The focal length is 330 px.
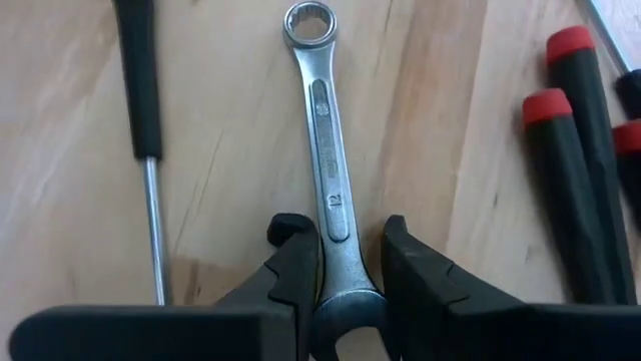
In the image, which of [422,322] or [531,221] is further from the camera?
[531,221]

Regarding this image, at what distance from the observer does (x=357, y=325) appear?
0.262 ft

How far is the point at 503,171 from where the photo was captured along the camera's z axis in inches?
4.17

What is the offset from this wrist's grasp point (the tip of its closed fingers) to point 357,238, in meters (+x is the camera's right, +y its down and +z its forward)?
(-0.001, -0.004, -0.023)

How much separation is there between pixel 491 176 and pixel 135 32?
0.118 meters

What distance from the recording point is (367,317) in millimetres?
81

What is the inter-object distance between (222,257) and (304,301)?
0.097ft

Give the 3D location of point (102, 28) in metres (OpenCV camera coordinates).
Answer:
(-0.065, -0.046, 0.095)

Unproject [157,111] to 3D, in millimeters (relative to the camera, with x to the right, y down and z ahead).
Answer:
(-45, -19, 88)

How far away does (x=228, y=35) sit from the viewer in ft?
0.300

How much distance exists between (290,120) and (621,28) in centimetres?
12.3

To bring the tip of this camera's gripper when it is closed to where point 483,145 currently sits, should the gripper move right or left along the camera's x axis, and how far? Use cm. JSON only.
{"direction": "right", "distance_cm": 4.3}

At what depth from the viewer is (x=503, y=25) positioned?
111 mm

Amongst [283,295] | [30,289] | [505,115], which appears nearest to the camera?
[283,295]

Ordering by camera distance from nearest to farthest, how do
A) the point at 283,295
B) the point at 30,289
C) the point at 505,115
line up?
the point at 283,295
the point at 30,289
the point at 505,115

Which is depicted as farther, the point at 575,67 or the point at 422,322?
the point at 575,67

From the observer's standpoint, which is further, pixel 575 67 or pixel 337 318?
pixel 575 67

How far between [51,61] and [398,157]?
10.5 cm

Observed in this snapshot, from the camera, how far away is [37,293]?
87mm

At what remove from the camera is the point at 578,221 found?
92mm

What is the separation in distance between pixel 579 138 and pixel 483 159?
0.031 metres

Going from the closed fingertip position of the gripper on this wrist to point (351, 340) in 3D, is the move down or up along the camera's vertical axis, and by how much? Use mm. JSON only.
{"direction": "down", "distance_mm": 23}

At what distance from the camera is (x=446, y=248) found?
0.333ft

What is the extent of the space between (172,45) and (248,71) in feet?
0.072

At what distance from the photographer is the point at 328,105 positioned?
9.0 cm

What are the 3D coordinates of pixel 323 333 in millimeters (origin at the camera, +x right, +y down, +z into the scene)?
(0, 36, 78)

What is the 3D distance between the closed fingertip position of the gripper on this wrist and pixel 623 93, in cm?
10.5
